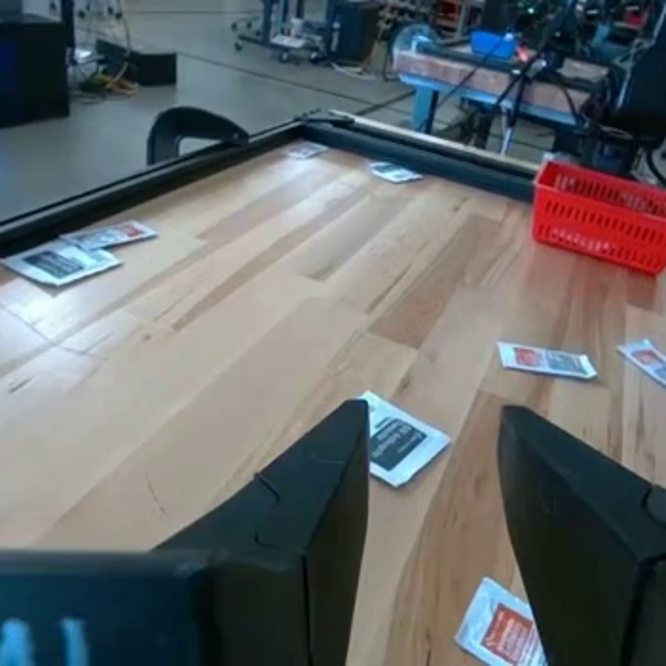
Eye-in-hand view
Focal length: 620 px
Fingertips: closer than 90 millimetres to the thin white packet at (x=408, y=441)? no
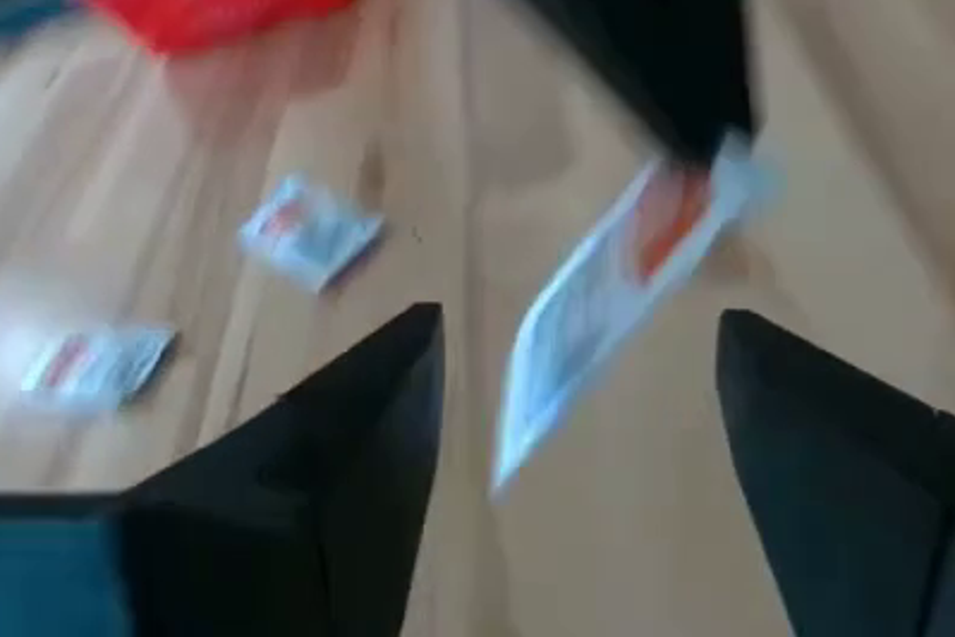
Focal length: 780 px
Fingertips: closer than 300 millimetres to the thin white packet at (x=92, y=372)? yes
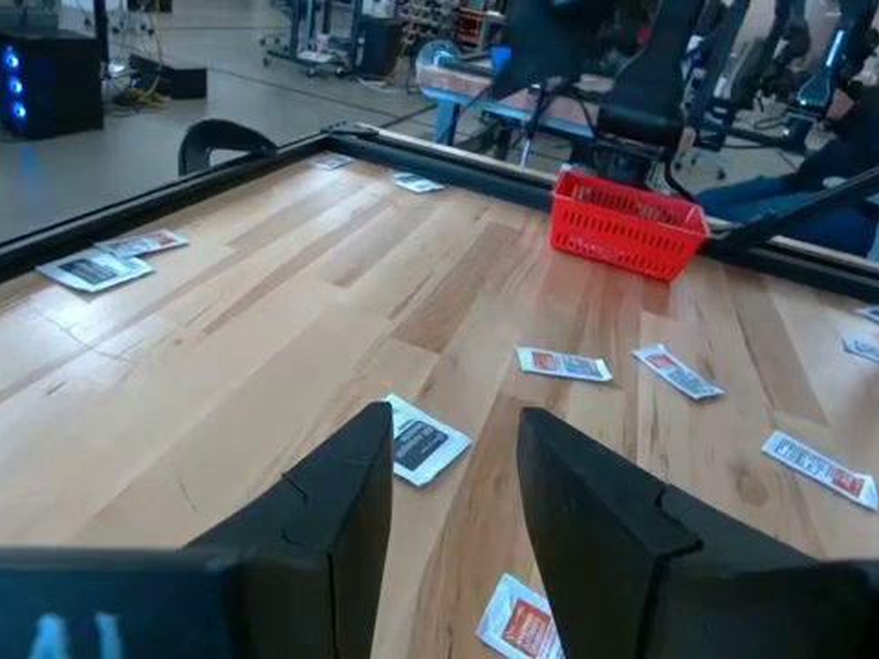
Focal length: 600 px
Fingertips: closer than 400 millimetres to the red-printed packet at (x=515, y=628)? yes
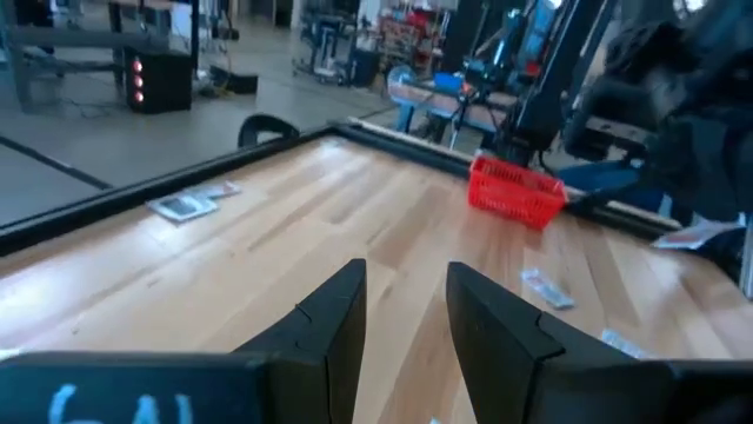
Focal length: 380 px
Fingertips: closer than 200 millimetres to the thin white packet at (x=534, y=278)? no
